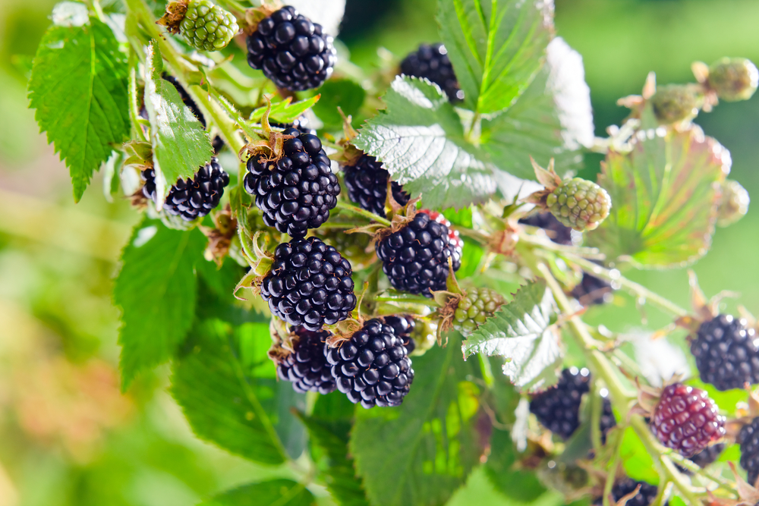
The green leaf near (155, 294) is further than the serrated leaf near (80, 92) by how much? Just about 4.4 cm.
What distance separates the unripe green blackberry near (579, 204) from the camera? I'd estimate 18.1 cm.
From the camera, how far is the leaf with jagged edge near (171, 129)? 16.0 cm, roughly.
Verify: the surface at (231, 340) has smaller depth from the camera than the ripe black blackberry near (294, 185). Reply YES or NO. NO.
the depth at the surface at (582, 221)? I'd say 18.3 cm.
